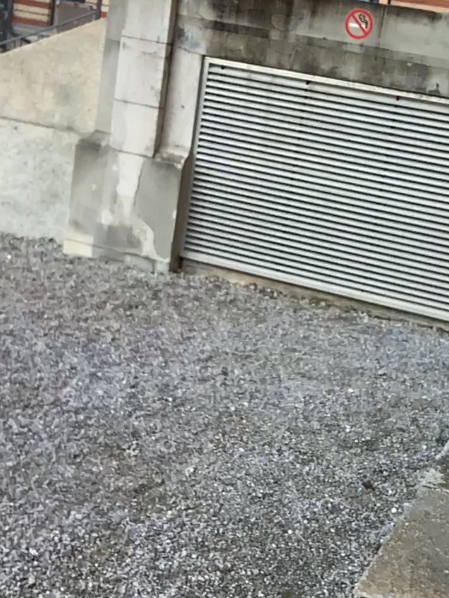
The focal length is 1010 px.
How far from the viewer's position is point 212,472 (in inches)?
167

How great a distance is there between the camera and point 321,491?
4.19 meters

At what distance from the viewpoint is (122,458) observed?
14.0 ft

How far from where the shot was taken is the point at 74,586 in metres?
3.22
